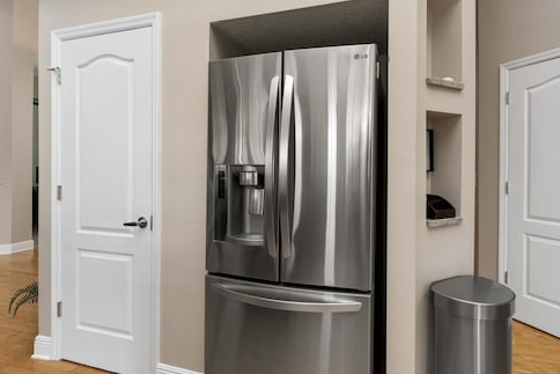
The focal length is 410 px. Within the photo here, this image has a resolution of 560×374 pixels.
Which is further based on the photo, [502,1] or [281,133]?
[502,1]

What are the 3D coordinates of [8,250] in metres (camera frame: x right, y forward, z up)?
(-3.89, 6.22, -0.91)

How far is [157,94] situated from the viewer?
2460 mm

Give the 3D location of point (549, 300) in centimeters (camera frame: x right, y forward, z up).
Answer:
(210, 303, -88)

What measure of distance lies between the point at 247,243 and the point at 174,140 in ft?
2.56

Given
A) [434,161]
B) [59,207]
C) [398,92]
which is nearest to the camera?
[398,92]

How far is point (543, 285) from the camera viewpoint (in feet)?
10.1

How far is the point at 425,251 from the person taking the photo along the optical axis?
6.61 ft

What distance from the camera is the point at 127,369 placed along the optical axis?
2.64m

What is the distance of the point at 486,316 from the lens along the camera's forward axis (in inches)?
70.8

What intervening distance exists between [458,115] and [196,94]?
148 cm

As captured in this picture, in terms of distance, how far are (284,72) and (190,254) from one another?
117cm

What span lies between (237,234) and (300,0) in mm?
1285

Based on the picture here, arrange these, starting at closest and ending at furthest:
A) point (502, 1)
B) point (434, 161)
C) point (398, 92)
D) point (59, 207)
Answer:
point (398, 92), point (434, 161), point (59, 207), point (502, 1)

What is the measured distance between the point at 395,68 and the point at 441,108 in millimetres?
367

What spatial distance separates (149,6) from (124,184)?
3.59ft

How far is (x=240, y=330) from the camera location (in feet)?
7.08

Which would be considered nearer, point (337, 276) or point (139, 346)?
point (337, 276)

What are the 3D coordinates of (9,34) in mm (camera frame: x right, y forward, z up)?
(-3867, 6099, 2205)

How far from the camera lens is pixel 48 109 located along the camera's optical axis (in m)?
2.85

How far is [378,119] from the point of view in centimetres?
205

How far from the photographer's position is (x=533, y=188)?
3119 mm

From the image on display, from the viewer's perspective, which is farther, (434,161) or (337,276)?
(434,161)
